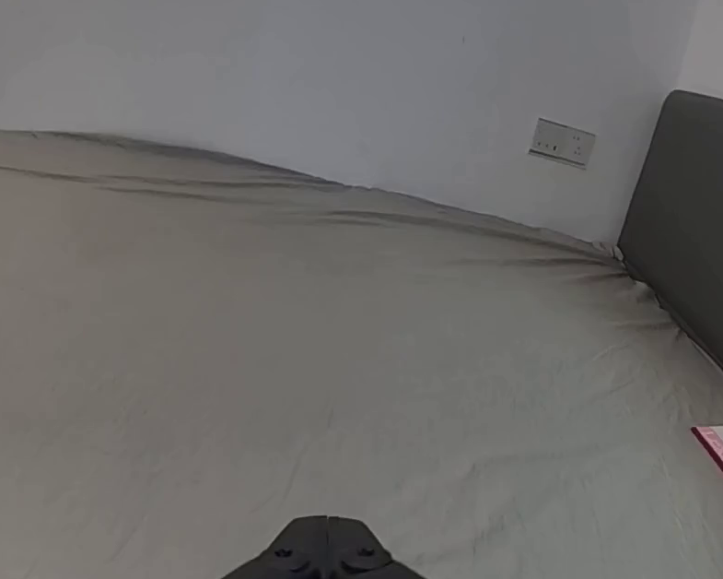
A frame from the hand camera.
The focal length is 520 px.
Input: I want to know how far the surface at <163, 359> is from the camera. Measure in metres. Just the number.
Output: 0.588
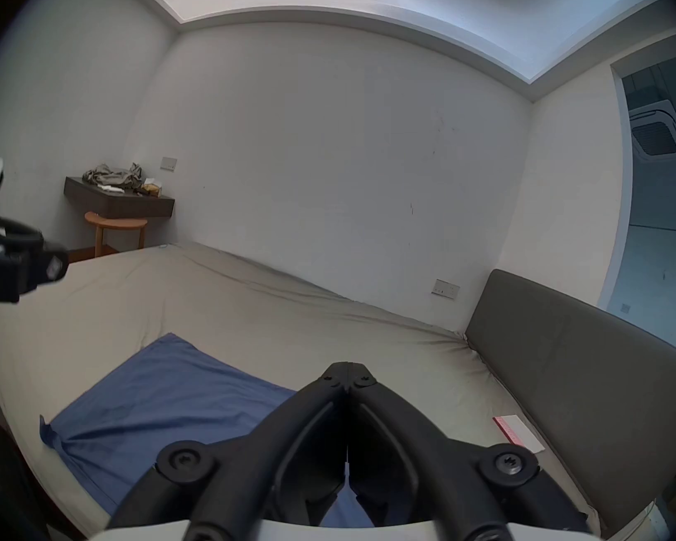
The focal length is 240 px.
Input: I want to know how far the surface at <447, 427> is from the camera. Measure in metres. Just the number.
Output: 0.560
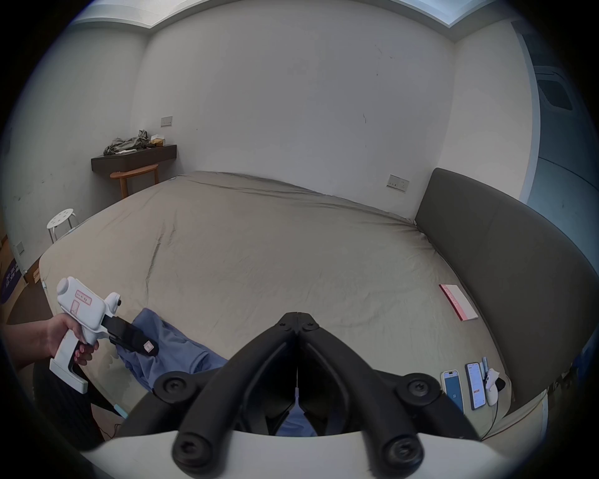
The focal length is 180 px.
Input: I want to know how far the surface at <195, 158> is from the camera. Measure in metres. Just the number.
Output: 1.337
